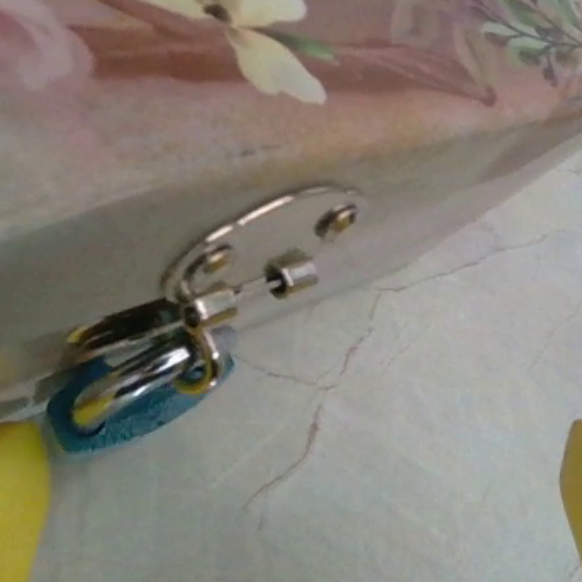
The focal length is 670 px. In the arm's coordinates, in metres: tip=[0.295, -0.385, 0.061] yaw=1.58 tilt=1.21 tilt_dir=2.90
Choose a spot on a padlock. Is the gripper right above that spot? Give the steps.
Padlock: at (131, 392)
Going straight down, the gripper lands at: (181, 519)
Offset right in the picture ~ -0.026 m
Offset up in the picture ~ 0.003 m
Picture right, in the arm's axes = (cos(yaw), sin(yaw)) = (cos(1.58), sin(1.58)) = (-0.009, 1.000)
Picture up, in the arm's axes = (-sin(yaw), cos(yaw)) = (-1.000, -0.009)
Move = offset right * picture right + offset up * picture up = -0.026 * (-0.009, 1.000) + 0.003 * (-1.000, -0.009) = (-0.003, -0.026) m
Goal = tip + move = (0.295, -0.385) + (-0.003, -0.026) = (0.292, -0.411) m
Length of the move = sqrt((-0.003)**2 + (-0.026)**2) = 0.026 m
Lined up (within 0.02 m)? 0.026 >= 0.02, so no
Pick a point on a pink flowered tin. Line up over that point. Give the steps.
Pink flowered tin: at (190, 51)
Going straight down, the gripper lands at: (181, 519)
Offset right in the picture ~ -0.041 m
Offset up in the picture ~ 0.015 m
Picture right, in the arm's axes = (cos(yaw), sin(yaw)) = (cos(1.58), sin(1.58)) = (-0.009, 1.000)
Picture up, in the arm's axes = (-sin(yaw), cos(yaw)) = (-1.000, -0.009)
Move = offset right * picture right + offset up * picture up = -0.041 * (-0.009, 1.000) + 0.015 * (-1.000, -0.009) = (-0.015, -0.041) m
Goal = tip + move = (0.295, -0.385) + (-0.015, -0.041) = (0.280, -0.426) m
Length of the move = sqrt((-0.015)**2 + (-0.041)**2) = 0.044 m
Lined up before moving (within 0.02 m)? 0.044 >= 0.02, so no
